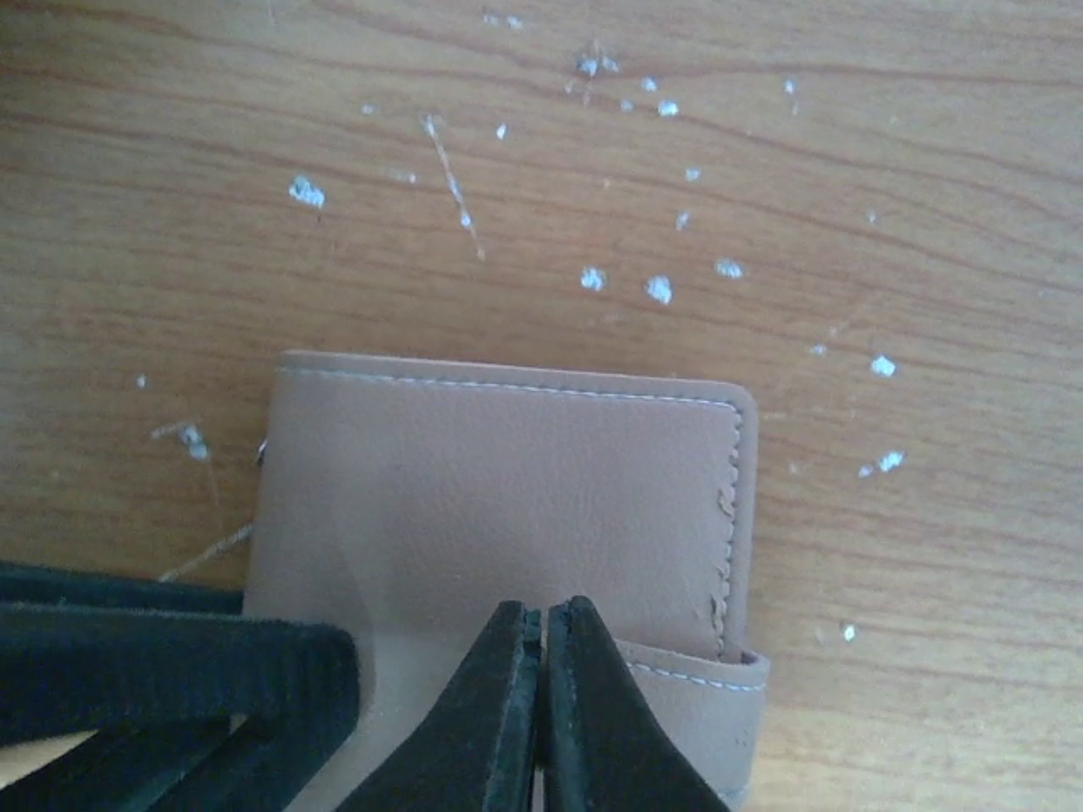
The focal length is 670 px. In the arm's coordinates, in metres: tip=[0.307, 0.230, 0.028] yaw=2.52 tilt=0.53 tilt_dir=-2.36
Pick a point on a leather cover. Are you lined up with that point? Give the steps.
Leather cover: at (434, 491)
Spot straight below the gripper: (540, 593)
Offset right in the image ~ -0.017 m
Offset up in the image ~ 0.020 m
Image right, in the arm's axes = (cos(yaw), sin(yaw)) = (cos(2.52), sin(2.52)) = (-0.813, 0.582)
Image up, in the arm's axes = (-sin(yaw), cos(yaw)) = (-0.582, -0.813)
Move = offset right * image right + offset up * image up = -0.017 * (-0.813, 0.582) + 0.020 * (-0.582, -0.813) = (0.002, -0.026) m
Goal = tip + move = (0.307, 0.230) + (0.002, -0.026) = (0.309, 0.204) m
Length of the move = sqrt(0.002**2 + (-0.026)**2) = 0.026 m
Lined up (within 0.02 m)? 0.026 >= 0.02, so no
